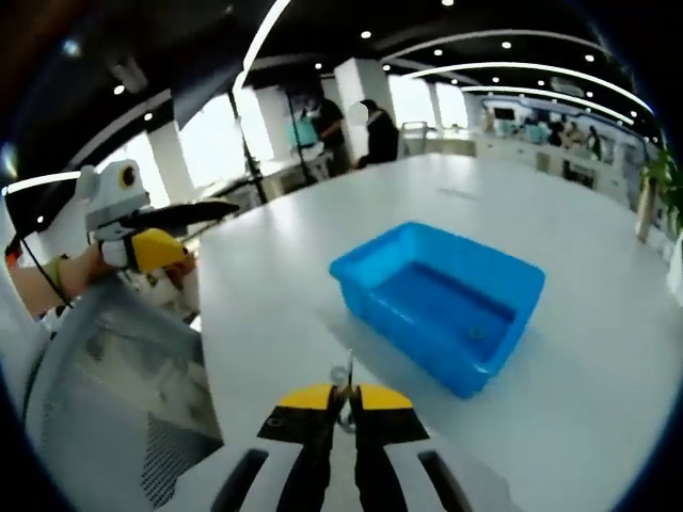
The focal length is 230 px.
- Need depth of the point at (419, 386) from the camera.
- approximately 15.0cm
- Judging from the image, how far is the point at (217, 148) from the point at (432, 268)?
- approximately 420.8cm
- Does the camera see the point at (458, 282) from a shorter distance than the point at (367, 189)?
- yes
- What's the z-distance of the point at (217, 148) from the camera?
- approximately 303.6cm
- How far away from the viewer does the point at (432, 268) sit?
- approximately 25.1cm
- Which is more close to camera, the point at (438, 169) or the point at (350, 427)?
- the point at (350, 427)
